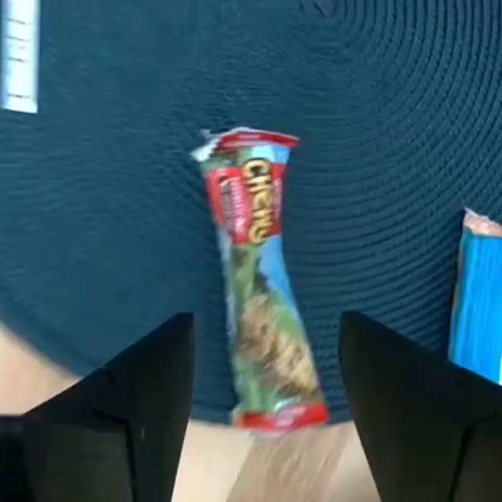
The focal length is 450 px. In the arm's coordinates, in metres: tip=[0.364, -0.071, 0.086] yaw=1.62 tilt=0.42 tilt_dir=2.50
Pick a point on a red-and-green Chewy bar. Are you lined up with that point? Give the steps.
Red-and-green Chewy bar: pixel (260, 279)
Going straight down, the gripper lands at: (194, 293)
Error right in the image ≈ 0.024 m
Error up in the image ≈ 0.007 m
Image right, in the arm's axes = (cos(yaw), sin(yaw)) = (cos(1.62), sin(1.62)) = (-0.049, 0.999)
Image up, in the arm's axes = (-sin(yaw), cos(yaw)) = (-0.999, -0.049)
Move = error right × image right + error up × image up = 0.024 × (-0.049, 0.999) + 0.007 × (-0.999, -0.049) = (-0.008, 0.024) m
Target = tip + move = (0.364, -0.071) + (-0.008, 0.024) = (0.356, -0.047) m
Length of the move = √((-0.008)² + 0.024²) = 0.025 m
Lined up (within 0.02 m)? 0.025 ≥ 0.02, so no
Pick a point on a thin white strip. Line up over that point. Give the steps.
Thin white strip: pixel (20, 56)
Going straight down, the gripper lands at: (194, 293)
Error right in the image ≈ -0.070 m
Error up in the image ≈ 0.097 m
Image right, in the arm's axes = (cos(yaw), sin(yaw)) = (cos(1.62), sin(1.62)) = (-0.049, 0.999)
Image up, in the arm's axes = (-sin(yaw), cos(yaw)) = (-0.999, -0.049)
Move = error right × image right + error up × image up = -0.070 × (-0.049, 0.999) + 0.097 × (-0.999, -0.049) = (-0.093, -0.075) m
Target = tip + move = (0.364, -0.071) + (-0.093, -0.075) = (0.271, -0.146) m
Length of the move = √((-0.093)² + (-0.075)²) = 0.119 m
Lined up before moving (within 0.02 m)? 0.119 ≥ 0.02, so no
